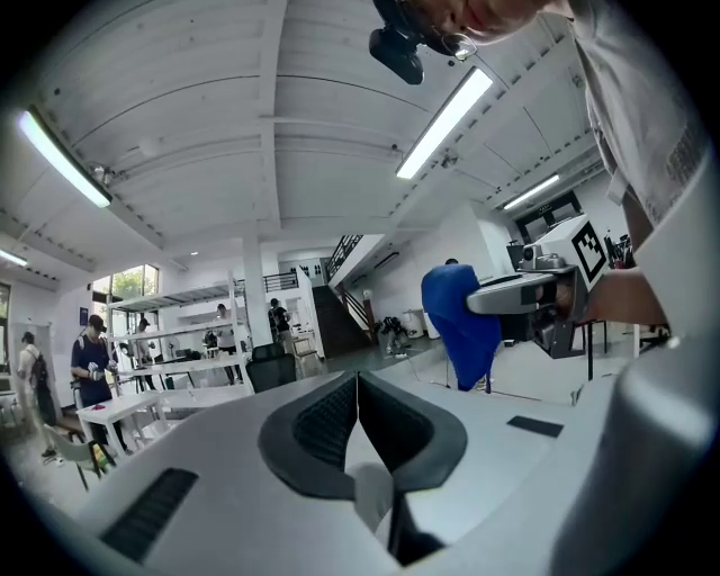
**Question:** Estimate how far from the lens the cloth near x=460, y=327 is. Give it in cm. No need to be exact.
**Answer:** Around 16 centimetres

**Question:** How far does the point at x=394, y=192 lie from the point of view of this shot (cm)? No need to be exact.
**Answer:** Around 237 centimetres

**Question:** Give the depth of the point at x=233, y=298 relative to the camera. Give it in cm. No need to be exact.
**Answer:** Around 153 centimetres

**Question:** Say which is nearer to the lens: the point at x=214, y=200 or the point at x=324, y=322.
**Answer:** The point at x=214, y=200

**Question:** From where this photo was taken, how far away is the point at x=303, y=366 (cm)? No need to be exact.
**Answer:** Around 365 centimetres

